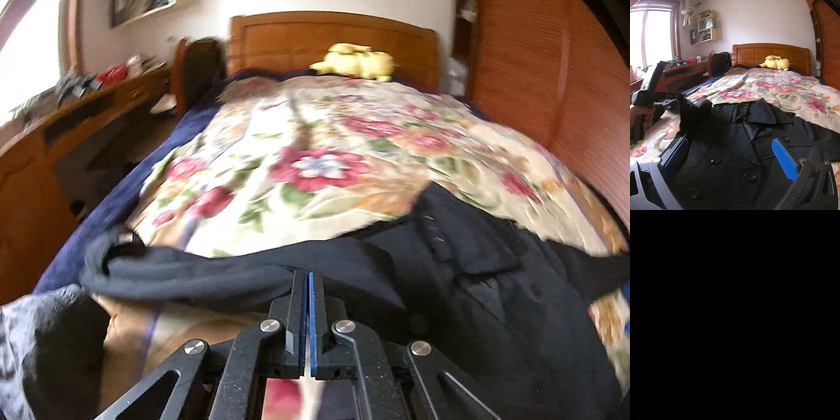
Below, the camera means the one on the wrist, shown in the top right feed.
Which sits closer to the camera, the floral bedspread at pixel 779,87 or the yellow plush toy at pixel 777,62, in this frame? floral bedspread
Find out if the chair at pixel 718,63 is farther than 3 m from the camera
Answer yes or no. no
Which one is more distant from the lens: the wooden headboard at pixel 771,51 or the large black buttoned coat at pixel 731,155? wooden headboard
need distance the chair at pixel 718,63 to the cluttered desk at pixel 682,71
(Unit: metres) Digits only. 0.5
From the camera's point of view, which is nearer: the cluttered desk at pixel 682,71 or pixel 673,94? pixel 673,94
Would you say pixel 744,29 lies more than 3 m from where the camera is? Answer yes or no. no
